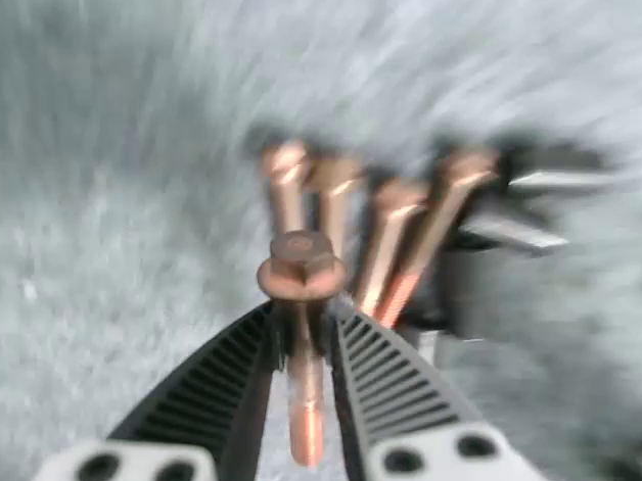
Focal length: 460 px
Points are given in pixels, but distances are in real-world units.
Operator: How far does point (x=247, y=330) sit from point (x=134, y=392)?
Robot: 3.4 in
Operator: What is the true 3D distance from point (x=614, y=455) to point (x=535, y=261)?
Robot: 3.6 in
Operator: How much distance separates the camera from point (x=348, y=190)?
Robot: 6.2 in
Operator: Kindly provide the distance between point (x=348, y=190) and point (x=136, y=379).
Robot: 4.2 in
